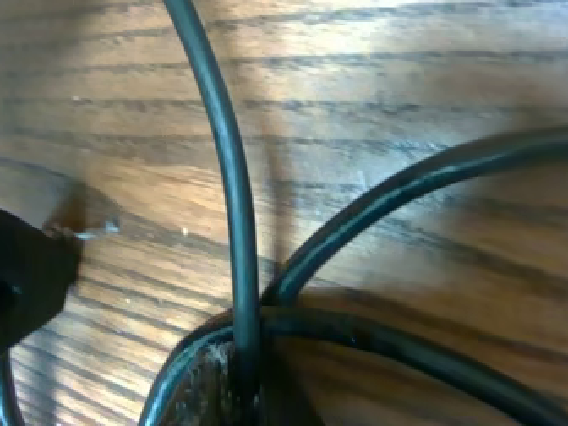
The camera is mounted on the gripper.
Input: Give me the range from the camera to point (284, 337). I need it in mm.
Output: 97 mm
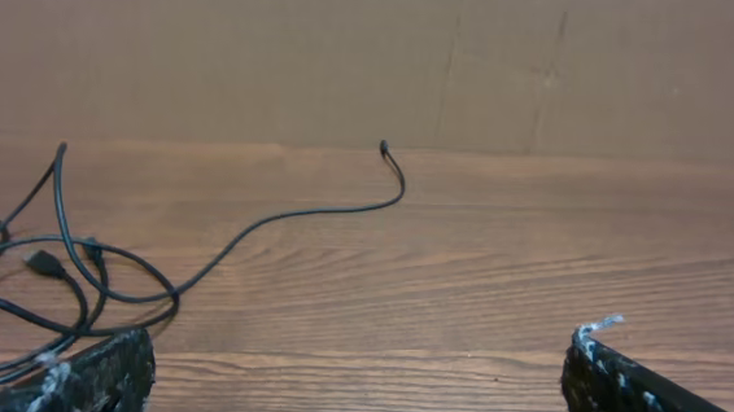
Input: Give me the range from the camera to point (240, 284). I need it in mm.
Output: 353 mm
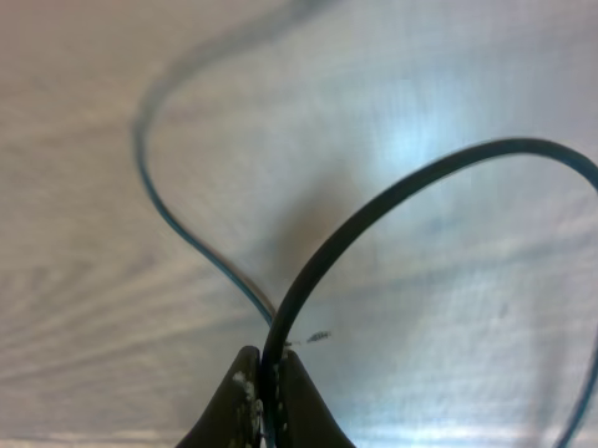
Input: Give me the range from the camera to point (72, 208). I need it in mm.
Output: 267 mm
